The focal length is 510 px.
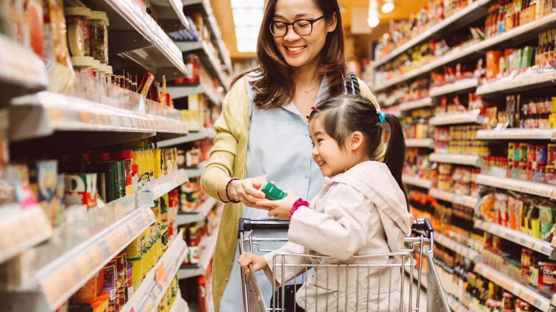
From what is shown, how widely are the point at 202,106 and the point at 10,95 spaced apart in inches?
140

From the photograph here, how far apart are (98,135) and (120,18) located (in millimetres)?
389

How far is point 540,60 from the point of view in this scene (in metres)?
3.18

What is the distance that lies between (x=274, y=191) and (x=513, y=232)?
244 cm

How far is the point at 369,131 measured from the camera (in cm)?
150

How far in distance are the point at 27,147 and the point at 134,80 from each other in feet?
1.98

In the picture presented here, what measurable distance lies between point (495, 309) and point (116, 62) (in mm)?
2897

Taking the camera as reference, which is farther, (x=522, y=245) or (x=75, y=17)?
(x=522, y=245)

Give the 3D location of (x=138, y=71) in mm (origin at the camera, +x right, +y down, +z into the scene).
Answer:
(-731, -442, 2678)

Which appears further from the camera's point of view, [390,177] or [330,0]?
[330,0]

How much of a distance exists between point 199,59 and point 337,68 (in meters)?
2.51

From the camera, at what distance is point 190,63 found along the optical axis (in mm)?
3696

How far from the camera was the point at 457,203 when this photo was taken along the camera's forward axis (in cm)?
440

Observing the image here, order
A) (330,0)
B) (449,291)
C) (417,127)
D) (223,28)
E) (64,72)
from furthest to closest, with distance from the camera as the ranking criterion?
(223,28), (417,127), (449,291), (330,0), (64,72)

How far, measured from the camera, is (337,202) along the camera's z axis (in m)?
1.34

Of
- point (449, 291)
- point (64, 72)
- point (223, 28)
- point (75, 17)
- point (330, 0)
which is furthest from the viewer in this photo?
point (223, 28)

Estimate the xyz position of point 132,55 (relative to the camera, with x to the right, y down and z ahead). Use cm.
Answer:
(-67, -46, 235)

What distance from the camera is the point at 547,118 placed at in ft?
10.5

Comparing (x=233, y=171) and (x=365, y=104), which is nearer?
(x=365, y=104)

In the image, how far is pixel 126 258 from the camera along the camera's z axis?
1676mm

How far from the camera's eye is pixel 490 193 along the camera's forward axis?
3817 millimetres

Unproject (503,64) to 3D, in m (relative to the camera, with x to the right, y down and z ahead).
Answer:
(1.60, -0.65, 3.70)

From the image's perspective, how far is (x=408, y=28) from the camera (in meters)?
5.96
